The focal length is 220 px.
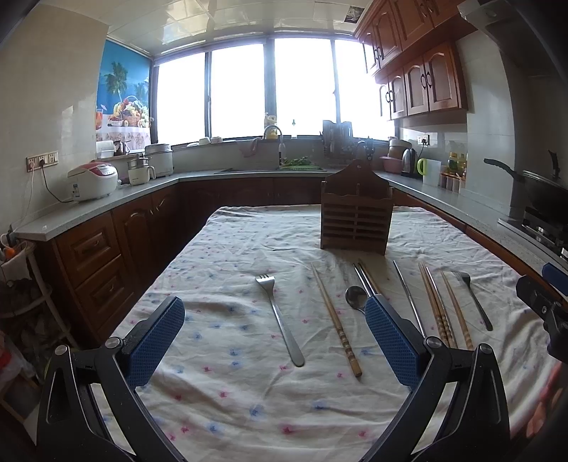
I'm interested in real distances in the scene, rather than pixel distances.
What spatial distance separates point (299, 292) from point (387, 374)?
6.86 inches

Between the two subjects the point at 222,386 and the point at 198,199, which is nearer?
the point at 222,386

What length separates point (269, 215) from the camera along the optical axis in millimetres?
687

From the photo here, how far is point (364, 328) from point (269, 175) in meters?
1.312

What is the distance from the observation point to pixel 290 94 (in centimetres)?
187.6

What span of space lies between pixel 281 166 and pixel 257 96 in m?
0.964

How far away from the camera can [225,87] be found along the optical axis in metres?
1.895

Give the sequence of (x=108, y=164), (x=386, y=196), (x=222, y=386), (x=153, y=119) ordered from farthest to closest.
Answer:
(x=153, y=119) > (x=108, y=164) > (x=386, y=196) > (x=222, y=386)

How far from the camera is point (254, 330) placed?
244 millimetres

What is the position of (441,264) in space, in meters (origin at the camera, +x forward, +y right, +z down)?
(0.355, 0.351, 0.065)

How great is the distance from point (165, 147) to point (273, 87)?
1.194 metres

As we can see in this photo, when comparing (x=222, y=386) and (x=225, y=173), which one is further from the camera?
(x=225, y=173)

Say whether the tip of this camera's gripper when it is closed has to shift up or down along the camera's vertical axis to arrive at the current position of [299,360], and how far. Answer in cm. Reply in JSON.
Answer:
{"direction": "down", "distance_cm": 9.8}

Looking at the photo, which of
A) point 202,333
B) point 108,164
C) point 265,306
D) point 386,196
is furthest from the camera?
point 108,164

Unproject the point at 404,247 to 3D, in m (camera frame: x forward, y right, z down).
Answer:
(0.439, 0.301, 0.032)

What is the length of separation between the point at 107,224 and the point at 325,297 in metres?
1.013

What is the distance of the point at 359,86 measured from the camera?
5.756ft

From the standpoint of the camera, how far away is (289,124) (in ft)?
6.432

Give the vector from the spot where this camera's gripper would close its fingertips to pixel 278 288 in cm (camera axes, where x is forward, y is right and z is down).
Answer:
(19.8, 0.9, 4.9)

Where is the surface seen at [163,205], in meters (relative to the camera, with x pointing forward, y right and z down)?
(1.325, -0.730, -0.186)

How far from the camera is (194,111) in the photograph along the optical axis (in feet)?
6.501

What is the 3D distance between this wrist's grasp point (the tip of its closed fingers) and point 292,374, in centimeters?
11.9

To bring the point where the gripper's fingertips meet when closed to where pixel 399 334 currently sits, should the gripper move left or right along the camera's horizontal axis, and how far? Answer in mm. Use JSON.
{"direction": "right", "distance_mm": 50}

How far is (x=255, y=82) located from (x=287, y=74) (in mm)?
341

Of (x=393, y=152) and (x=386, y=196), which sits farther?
(x=393, y=152)

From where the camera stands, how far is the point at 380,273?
0.348 m

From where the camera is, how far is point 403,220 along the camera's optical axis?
2.019 ft
